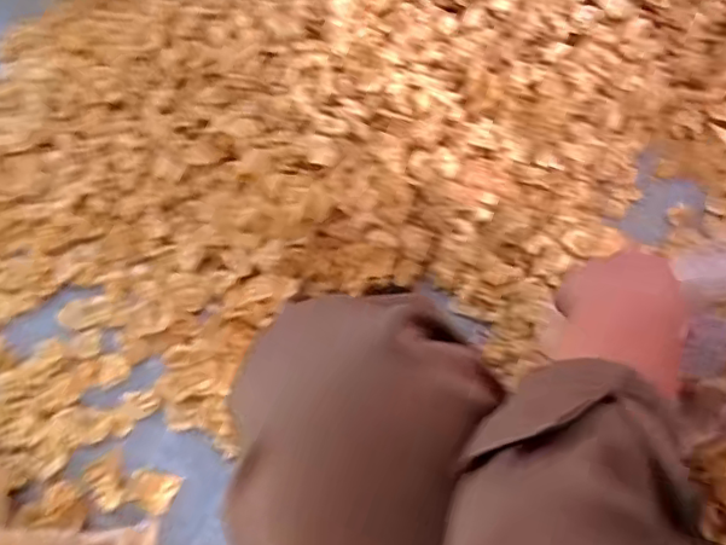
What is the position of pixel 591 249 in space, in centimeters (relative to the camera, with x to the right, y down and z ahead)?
(28.8, -3.1, 84.8)

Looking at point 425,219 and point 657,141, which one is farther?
point 657,141

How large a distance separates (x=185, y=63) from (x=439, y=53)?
383mm

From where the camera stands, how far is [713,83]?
953 millimetres

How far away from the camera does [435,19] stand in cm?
101.9

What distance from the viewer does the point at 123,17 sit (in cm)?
103.6

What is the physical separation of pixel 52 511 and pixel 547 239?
629 millimetres

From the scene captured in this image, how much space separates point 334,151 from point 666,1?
1.874 feet

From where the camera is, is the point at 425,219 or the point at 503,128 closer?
the point at 425,219

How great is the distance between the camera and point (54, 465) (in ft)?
2.54

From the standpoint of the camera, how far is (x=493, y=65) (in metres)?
1.01

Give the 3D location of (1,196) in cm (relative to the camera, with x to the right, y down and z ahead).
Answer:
(-49.1, -10.6, 92.0)

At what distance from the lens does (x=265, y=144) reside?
0.89m

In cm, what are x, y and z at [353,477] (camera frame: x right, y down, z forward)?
(-0.4, 8.9, 30.8)

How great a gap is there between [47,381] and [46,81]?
46.6cm

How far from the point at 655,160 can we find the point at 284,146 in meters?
0.53

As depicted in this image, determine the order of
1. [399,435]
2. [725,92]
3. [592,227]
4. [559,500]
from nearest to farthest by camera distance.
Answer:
[559,500]
[399,435]
[592,227]
[725,92]

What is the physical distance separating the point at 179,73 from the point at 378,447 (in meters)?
0.80

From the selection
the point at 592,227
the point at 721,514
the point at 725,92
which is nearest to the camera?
the point at 721,514

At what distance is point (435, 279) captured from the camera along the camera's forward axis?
86.7 centimetres

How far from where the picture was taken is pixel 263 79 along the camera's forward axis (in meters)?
0.94

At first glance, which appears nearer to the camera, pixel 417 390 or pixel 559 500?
pixel 559 500

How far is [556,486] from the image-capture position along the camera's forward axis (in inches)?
9.84
